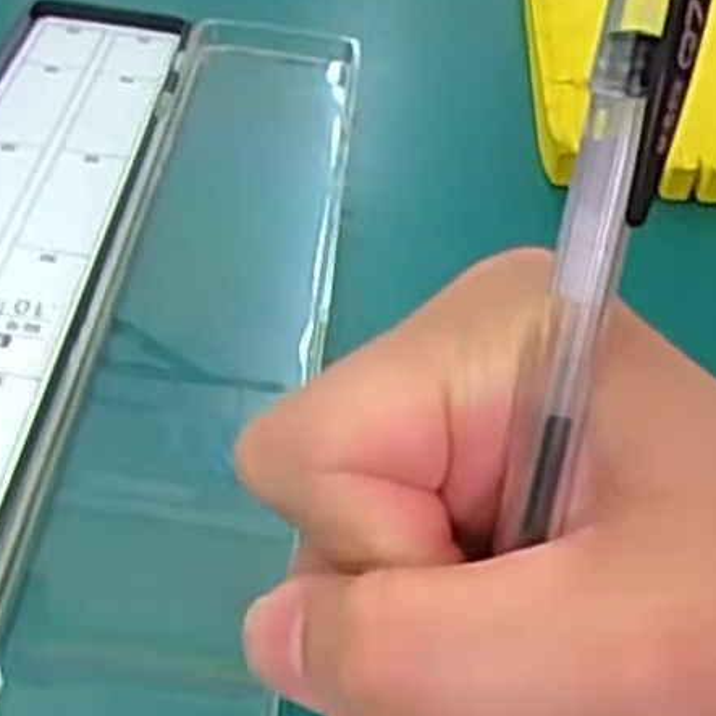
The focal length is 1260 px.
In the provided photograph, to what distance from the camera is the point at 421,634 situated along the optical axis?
16.5 cm

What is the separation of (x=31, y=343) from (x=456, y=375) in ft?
0.473

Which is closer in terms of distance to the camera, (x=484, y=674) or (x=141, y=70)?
(x=484, y=674)

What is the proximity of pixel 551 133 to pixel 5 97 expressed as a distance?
16.6 centimetres

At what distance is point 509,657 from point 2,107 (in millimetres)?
267

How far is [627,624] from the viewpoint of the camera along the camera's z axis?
164mm

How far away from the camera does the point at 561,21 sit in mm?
453

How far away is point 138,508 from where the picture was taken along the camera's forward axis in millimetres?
1044

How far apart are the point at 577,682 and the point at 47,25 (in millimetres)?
321

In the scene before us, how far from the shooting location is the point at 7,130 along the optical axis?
1.184ft

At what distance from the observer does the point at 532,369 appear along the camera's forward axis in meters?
0.179

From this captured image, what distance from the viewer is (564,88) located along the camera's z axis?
0.411 metres

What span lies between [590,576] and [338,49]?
291mm

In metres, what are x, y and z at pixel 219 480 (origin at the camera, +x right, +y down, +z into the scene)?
(-0.117, 0.103, 1.051)

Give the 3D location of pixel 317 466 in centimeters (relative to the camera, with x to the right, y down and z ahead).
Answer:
(-0.6, 1.5, 17.6)

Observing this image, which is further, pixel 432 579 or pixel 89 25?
pixel 89 25

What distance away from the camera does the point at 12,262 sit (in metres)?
0.312

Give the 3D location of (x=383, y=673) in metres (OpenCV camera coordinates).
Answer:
(0.003, 0.041, 0.164)

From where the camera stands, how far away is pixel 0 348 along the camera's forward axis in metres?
0.287

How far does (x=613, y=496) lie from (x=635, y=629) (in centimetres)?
2.1
